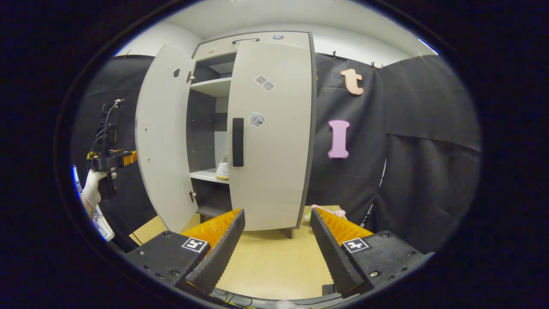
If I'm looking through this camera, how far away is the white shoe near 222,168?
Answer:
Roughly 50.1 cm.
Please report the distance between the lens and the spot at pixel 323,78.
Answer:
It's 84.0 cm away.
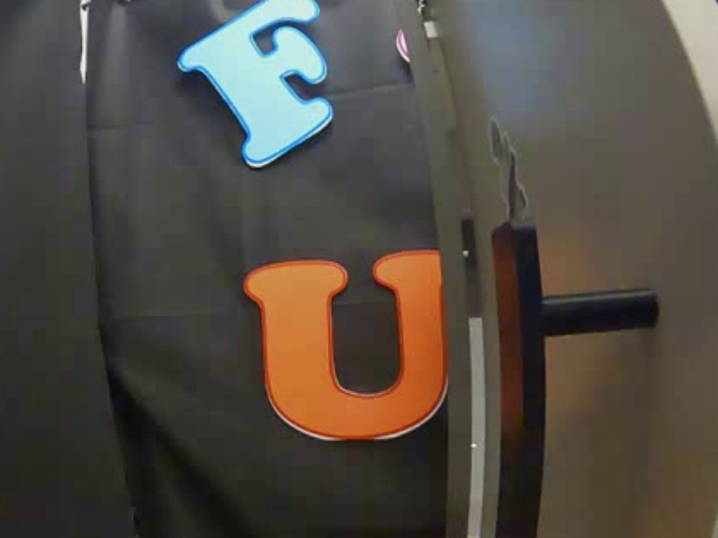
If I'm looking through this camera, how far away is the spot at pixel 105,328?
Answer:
Roughly 87.6 cm.
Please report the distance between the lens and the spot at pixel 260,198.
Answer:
It's 88.3 cm away.
